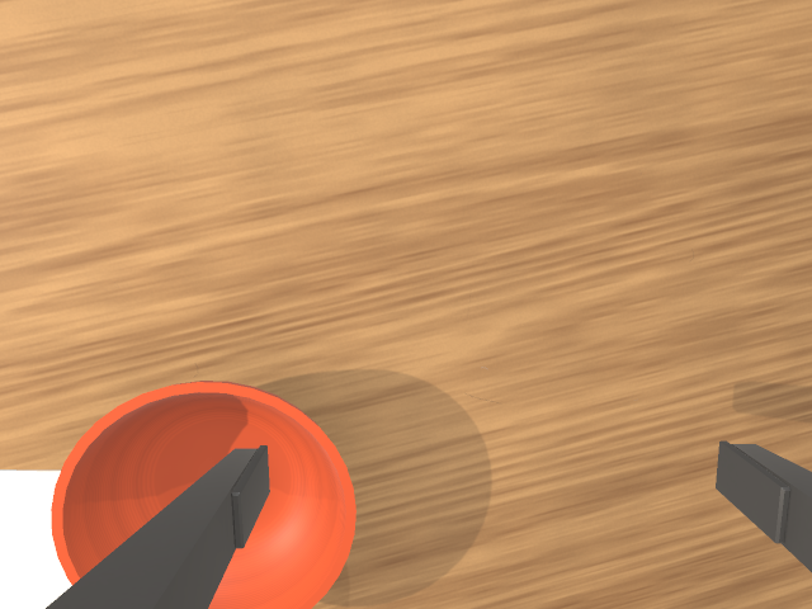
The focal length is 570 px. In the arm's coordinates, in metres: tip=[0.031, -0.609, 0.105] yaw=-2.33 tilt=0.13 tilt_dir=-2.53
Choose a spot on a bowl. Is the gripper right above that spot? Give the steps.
Bowl: at (182, 448)
Where the gripper would land: (419, 341)
Error right in the picture ≈ -0.079 m
Error up in the picture ≈ -0.030 m
Picture right, in the arm's axes = (cos(yaw), sin(yaw)) = (cos(-2.33), sin(-2.33)) = (-0.688, -0.725)
Picture up, in the arm's axes = (-sin(yaw), cos(yaw)) = (0.725, -0.688)
Move = error right × picture right + error up × picture up = -0.079 × (-0.688, -0.725) + (-0.030) × (0.725, -0.688) = (0.033, 0.078) m
New position = tip + move = (0.031, -0.609) + (0.033, 0.078) = (0.064, -0.531) m
Length of the move = √(0.033² + 0.078²) = 0.085 m
Lined up (within 0.02 m)? 0.085 ≥ 0.02, so no
